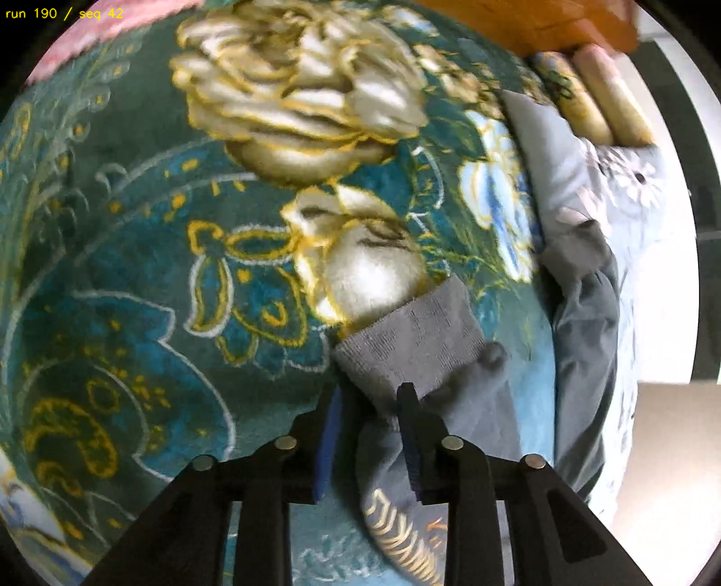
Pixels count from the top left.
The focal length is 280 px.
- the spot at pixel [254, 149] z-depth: 12.8 cm
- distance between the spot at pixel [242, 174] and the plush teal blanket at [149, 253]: 6.4 cm
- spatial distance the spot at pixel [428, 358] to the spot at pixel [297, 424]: 10.2 cm
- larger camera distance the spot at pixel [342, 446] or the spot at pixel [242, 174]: the spot at pixel [342, 446]
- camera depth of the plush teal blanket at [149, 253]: 10.0 cm
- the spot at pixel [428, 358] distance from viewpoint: 17.0 cm
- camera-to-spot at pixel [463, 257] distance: 22.0 cm
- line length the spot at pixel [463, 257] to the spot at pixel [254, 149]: 17.8 cm
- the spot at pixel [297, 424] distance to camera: 9.0 cm
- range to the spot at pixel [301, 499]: 6.8 cm
